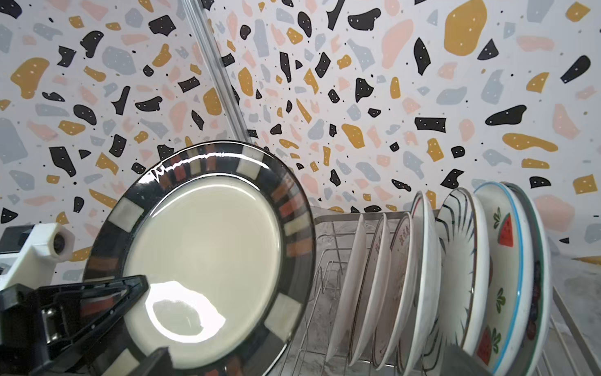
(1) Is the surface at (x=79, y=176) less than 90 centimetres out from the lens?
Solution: Yes.
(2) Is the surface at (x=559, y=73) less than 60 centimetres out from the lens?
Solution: Yes.
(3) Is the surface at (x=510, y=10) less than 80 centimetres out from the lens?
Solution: Yes.
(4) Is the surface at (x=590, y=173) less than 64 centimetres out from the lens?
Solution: Yes.
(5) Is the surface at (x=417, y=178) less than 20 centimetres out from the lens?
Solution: No.
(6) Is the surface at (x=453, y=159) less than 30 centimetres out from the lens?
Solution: No.
